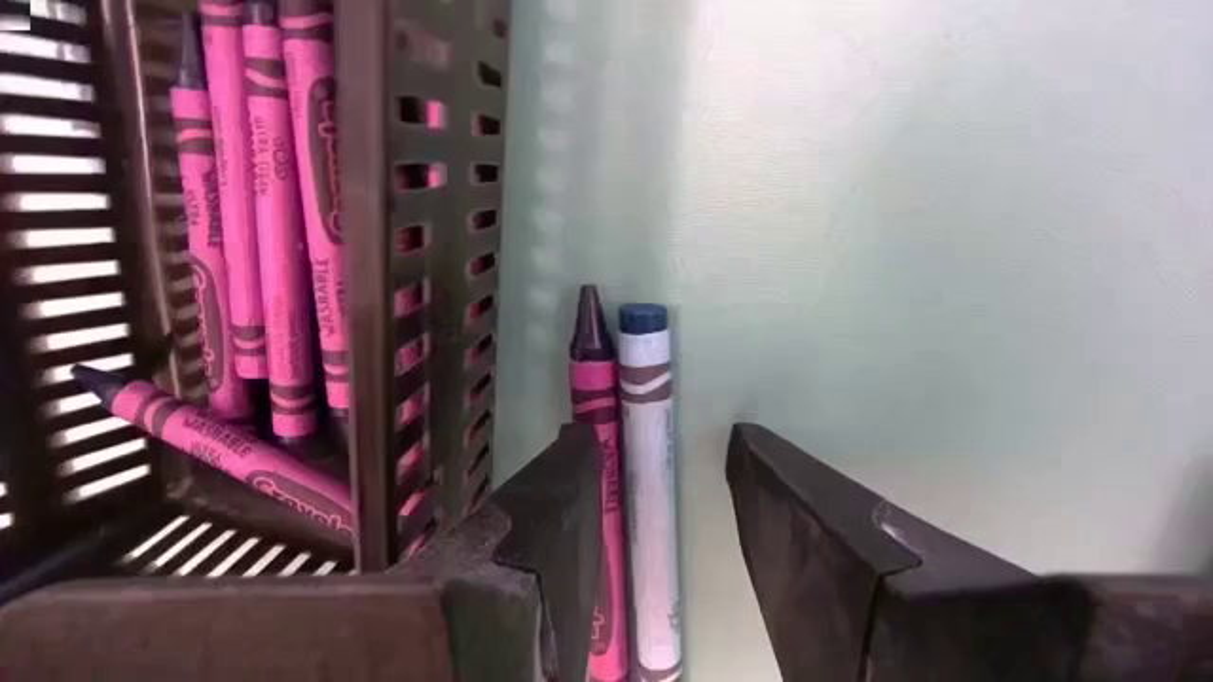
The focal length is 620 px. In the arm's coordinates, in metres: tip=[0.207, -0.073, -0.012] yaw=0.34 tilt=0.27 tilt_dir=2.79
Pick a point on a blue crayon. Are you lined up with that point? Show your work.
Blue crayon: at (649, 495)
Going straight down, the gripper lands at: (669, 454)
Offset right in the image ≈ -0.003 m
Offset up in the image ≈ -0.006 m
Image right, in the arm's axes = (cos(yaw), sin(yaw)) = (cos(0.34), sin(0.34)) = (0.943, 0.333)
Image up, in the arm's axes = (-sin(yaw), cos(yaw)) = (-0.333, 0.943)
Move = offset right × image right + offset up × image up = -0.003 × (0.943, 0.333) + (-0.006) × (-0.333, 0.943) = (-0.001, -0.007) m
New position = tip + move = (0.207, -0.073) + (-0.001, -0.007) = (0.206, -0.080) m
Length of the move = √((-0.001)² + (-0.007)²) = 0.007 m
Lined up (within 0.02 m)? 0.007 < 0.02, so yes
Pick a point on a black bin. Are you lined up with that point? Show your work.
Black bin: at (427, 285)
Going straight down, the gripper lands at: (669, 454)
Offset right in the image ≈ -0.029 m
Offset up in the image ≈ 0.032 m
Image right, in the arm's axes = (cos(yaw), sin(yaw)) = (cos(0.34), sin(0.34)) = (0.943, 0.333)
Image up, in the arm's axes = (-sin(yaw), cos(yaw)) = (-0.333, 0.943)
Move = offset right × image right + offset up × image up = -0.029 × (0.943, 0.333) + 0.032 × (-0.333, 0.943) = (-0.038, 0.021) m
New position = tip + move = (0.207, -0.073) + (-0.038, 0.021) = (0.169, -0.052) m
Length of the move = √((-0.038)² + 0.021²) = 0.043 m
Lined up (within 0.02 m)? 0.043 ≥ 0.02, so no
